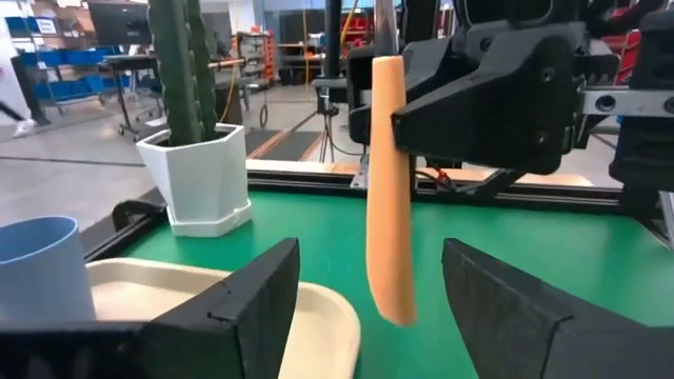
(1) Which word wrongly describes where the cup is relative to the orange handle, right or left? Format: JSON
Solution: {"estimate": "right"}
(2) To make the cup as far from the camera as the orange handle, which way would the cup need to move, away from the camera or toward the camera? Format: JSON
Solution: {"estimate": "toward the camera"}
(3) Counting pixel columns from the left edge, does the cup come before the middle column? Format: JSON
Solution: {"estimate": "yes"}
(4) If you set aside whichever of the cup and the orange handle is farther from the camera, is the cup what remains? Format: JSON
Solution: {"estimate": "no"}
